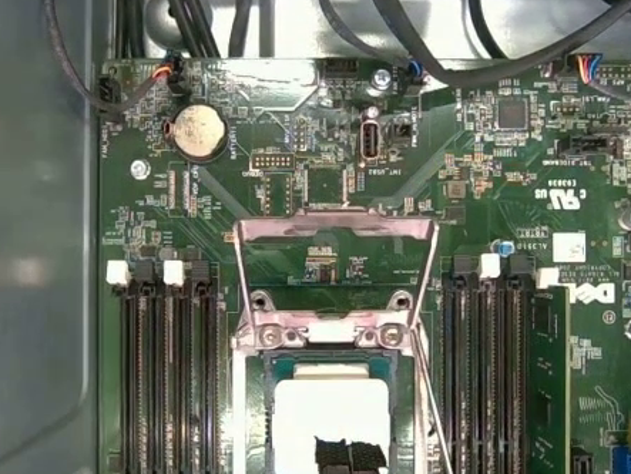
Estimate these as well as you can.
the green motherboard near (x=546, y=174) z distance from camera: 9 inches
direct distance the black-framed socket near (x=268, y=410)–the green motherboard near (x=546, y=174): 6 inches
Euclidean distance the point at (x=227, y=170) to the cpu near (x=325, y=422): 4 inches
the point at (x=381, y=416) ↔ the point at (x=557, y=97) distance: 6 inches
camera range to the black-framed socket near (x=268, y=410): 9 inches
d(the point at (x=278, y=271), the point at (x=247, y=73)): 3 inches
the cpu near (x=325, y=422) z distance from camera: 8 inches
